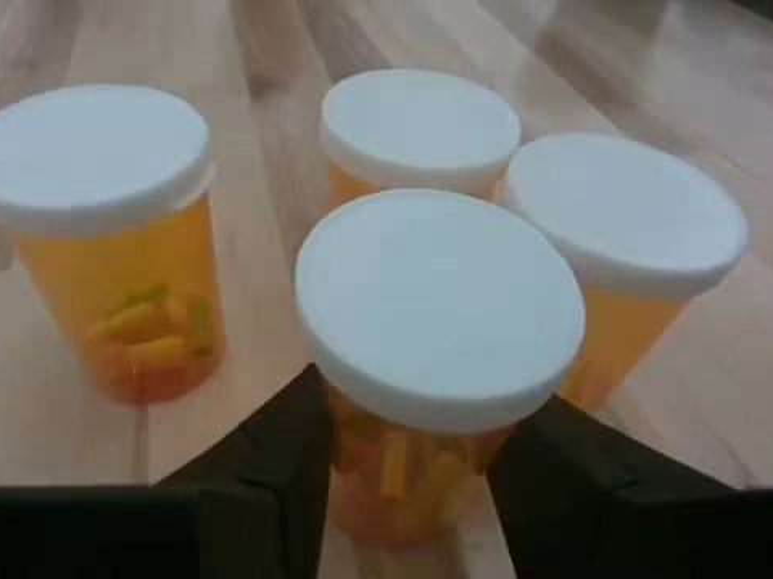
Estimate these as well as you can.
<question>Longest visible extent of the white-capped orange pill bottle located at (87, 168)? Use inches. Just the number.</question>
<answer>2.9</answer>
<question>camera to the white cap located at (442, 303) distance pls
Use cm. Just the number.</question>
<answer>7.5</answer>
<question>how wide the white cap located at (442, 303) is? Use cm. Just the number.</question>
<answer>4.1</answer>
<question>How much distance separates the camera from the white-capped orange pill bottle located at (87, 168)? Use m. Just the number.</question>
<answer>0.094</answer>
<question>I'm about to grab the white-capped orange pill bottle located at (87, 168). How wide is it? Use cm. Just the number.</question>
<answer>4.3</answer>
